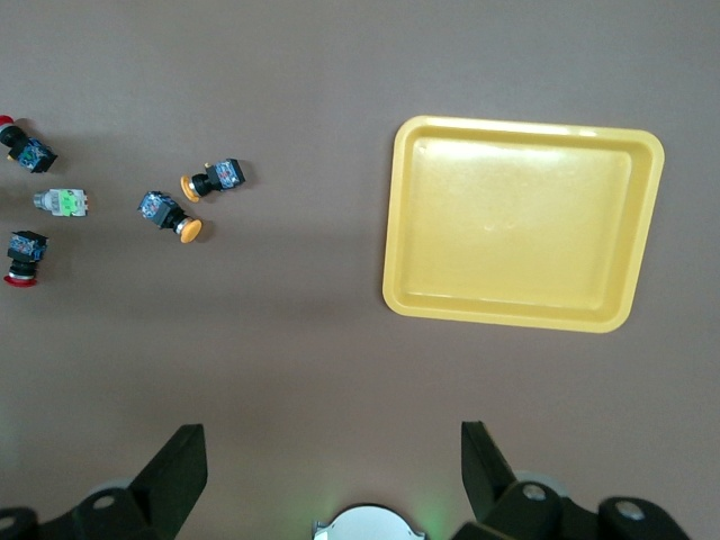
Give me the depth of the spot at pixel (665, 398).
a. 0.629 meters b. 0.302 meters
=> a
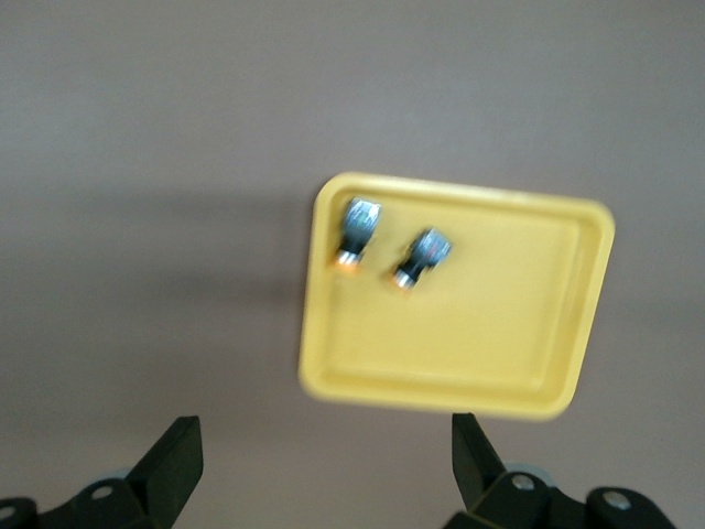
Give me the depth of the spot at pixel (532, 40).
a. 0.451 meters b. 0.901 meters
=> a
